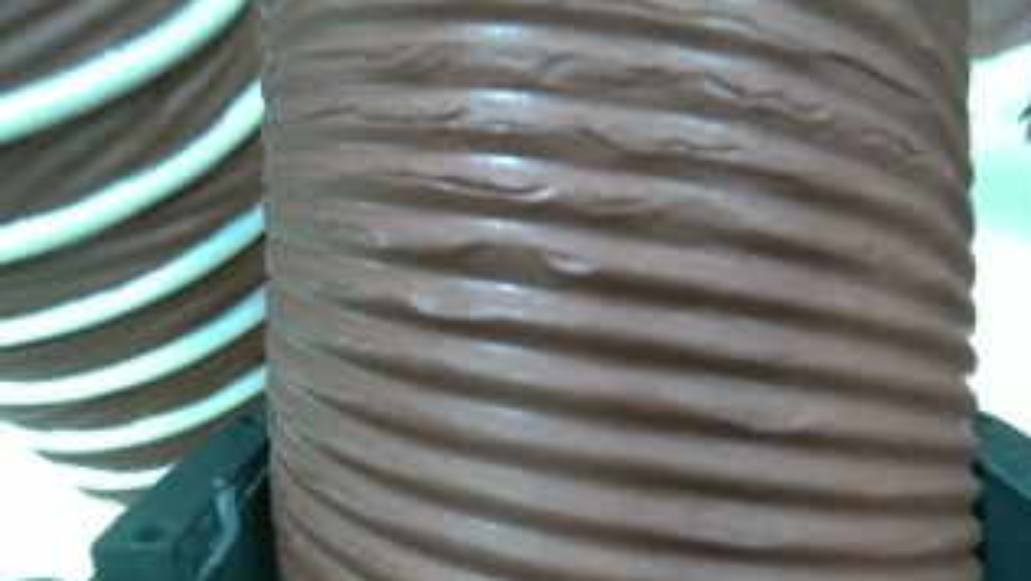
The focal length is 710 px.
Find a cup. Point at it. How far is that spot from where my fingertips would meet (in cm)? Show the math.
Where the fingertips would meet: at (595, 432), depth ≈ 11.4 cm
Cup: at (618, 403), depth ≈ 5.4 cm
Ahead = object depth − fingertip depth = 5.4 − 11.4 = -6.0 cm
Right of the fingertips ≈ -0.3 cm
Down from the fingertips ≈ -0.6 cm
Total distance = √(ahead² + right² + down²) = √((-6.0)² + (-0.3)² + (-0.6)²) = 6.0 cm
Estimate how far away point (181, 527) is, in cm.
6.4
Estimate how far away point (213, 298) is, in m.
0.119
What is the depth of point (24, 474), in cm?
21.6
